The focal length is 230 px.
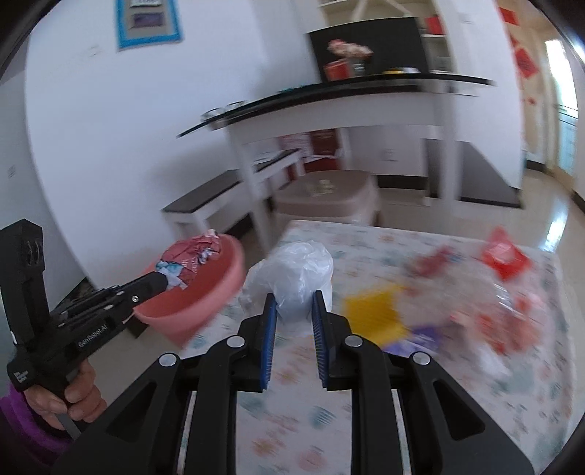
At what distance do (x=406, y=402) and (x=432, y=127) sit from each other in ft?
5.103

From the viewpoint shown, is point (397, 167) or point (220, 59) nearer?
point (220, 59)

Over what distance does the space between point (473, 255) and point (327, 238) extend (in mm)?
246

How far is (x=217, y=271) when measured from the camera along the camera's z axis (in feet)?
1.472

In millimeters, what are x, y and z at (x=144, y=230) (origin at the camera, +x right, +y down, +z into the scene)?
(-711, -55, 923)

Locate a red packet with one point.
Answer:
[506,255]

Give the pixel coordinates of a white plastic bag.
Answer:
(296,277)

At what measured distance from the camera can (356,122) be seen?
449 mm

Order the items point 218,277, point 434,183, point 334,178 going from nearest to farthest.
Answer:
1. point 218,277
2. point 434,183
3. point 334,178

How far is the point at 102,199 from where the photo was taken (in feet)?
2.347

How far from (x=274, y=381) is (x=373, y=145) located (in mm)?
1682

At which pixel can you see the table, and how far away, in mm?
(334, 402), 168 mm

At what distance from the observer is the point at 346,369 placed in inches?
2.62

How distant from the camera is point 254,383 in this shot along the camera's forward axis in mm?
65

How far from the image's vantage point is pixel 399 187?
1.579 meters

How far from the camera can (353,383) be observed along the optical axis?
0.206ft

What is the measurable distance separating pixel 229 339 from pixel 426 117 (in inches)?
20.35

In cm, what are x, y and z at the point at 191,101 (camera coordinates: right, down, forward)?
(-57.1, -79.9, 101.2)

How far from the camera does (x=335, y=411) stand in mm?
159

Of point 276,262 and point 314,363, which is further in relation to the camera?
point 314,363
